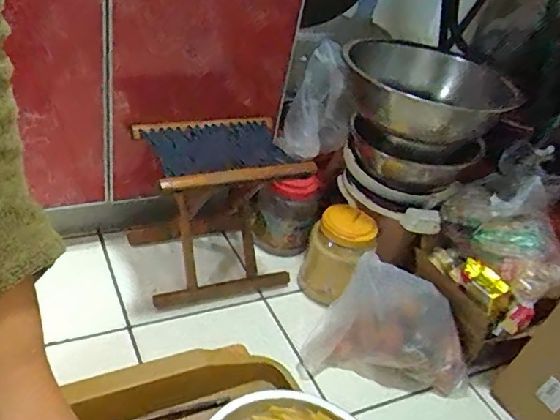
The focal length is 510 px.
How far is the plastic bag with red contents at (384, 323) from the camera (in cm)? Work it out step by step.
Endpoints: (300, 351), (462, 352)
Real span ~ 31.5 cm
Span in pixels = sqrt((462 - 300)**2 + (352 - 351)**2) = 162 px
Distance from the camera = focal length * real span / span in pixels = 510 * 31.5 / 162 = 99.2 cm
